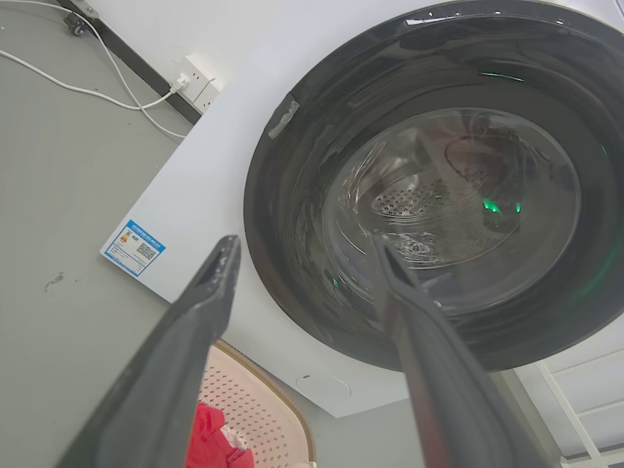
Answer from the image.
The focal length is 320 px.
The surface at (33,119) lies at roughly 655 millimetres from the camera.
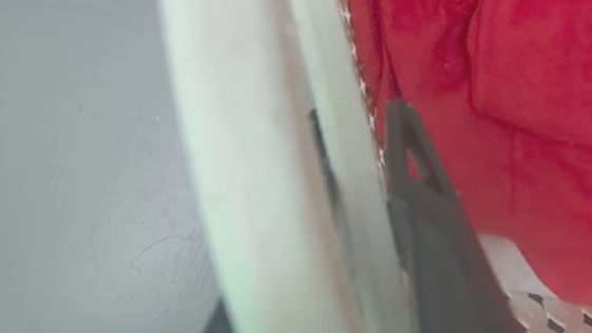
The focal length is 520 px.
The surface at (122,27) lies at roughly 422 millimetres from the camera.
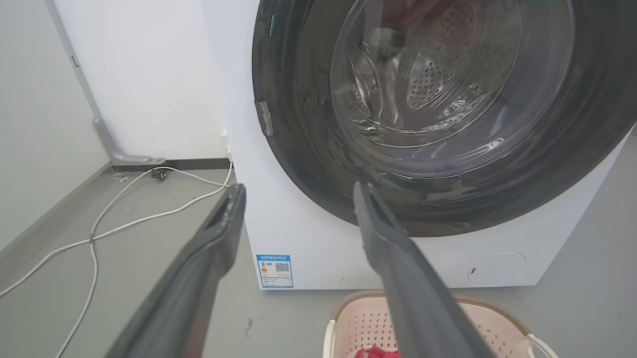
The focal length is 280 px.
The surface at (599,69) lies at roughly 341 millimetres from the camera.
